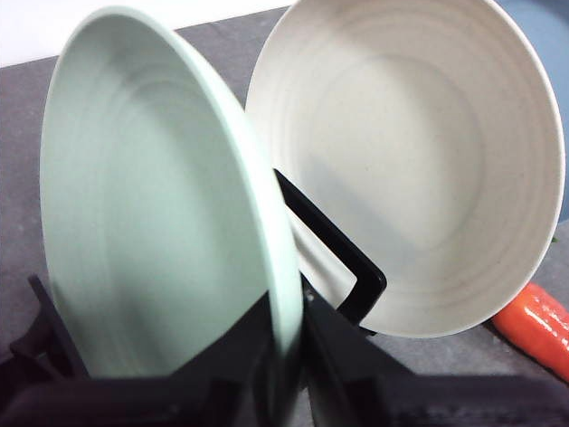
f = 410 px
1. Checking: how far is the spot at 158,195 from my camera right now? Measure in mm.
Around 191 millimeters.
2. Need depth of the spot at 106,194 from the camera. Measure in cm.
Around 22.2 centimeters.
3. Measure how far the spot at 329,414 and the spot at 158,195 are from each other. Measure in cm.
Around 13.1 centimeters.
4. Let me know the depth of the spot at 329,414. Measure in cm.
Around 9.3 centimeters.
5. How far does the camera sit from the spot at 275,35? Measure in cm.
Around 27.0 centimeters.
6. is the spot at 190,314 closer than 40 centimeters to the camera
Yes.
